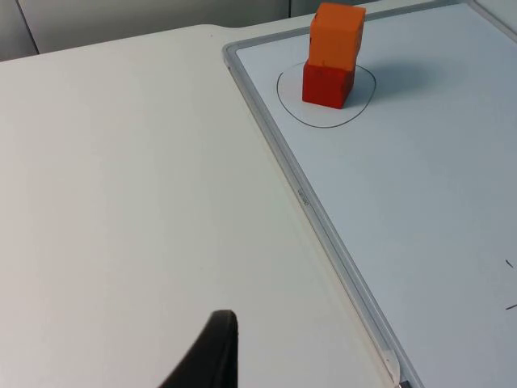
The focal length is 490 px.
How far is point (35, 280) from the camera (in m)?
0.46
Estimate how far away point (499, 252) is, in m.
0.46
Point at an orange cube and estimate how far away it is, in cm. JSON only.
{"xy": [336, 26], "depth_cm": 52.5}
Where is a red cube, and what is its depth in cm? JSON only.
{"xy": [327, 85], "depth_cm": 57.4}
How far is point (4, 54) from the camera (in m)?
0.74
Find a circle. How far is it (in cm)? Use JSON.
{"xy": [313, 115], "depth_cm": 59.1}
